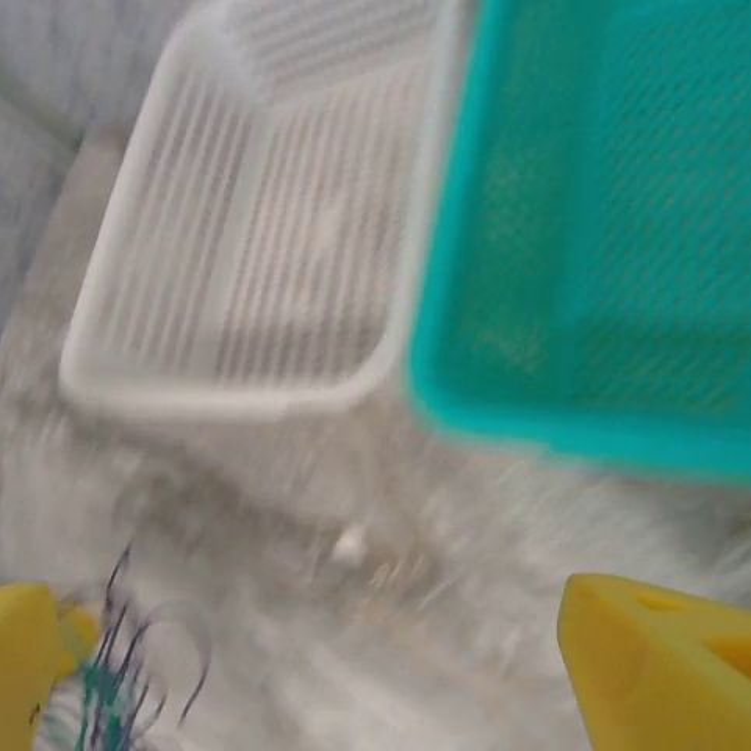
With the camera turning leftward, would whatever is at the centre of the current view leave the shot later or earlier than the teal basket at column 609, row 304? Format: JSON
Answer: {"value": "later"}
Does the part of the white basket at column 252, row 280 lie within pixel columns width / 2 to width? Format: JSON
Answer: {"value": "no"}
